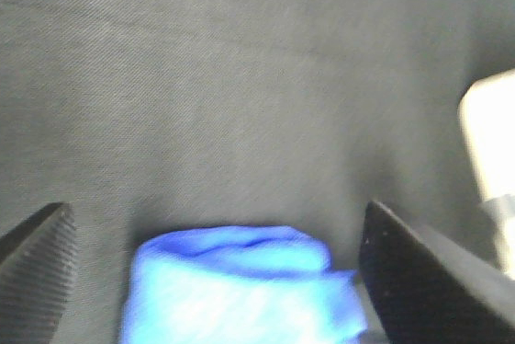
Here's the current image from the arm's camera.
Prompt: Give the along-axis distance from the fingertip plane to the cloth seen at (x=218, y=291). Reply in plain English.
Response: I'd say 0.123 m.

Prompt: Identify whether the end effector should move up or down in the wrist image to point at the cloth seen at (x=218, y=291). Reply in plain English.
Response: Shift down, then it points at the cloth seen at (x=218, y=291).

